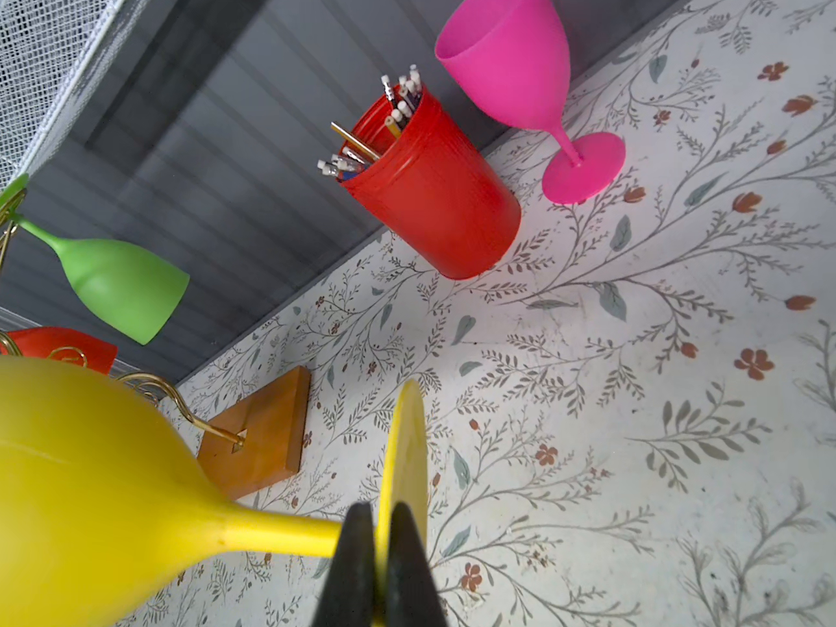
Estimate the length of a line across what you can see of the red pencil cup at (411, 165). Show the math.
Actual size ~ 18.3 cm
Edge pixels: (362, 116), (502, 256)
Size in the image = sqrt((502 - 362)**2 + (256 - 116)**2) = 198 px
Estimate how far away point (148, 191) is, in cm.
60.6
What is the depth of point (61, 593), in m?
0.101
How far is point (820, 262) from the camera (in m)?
0.241
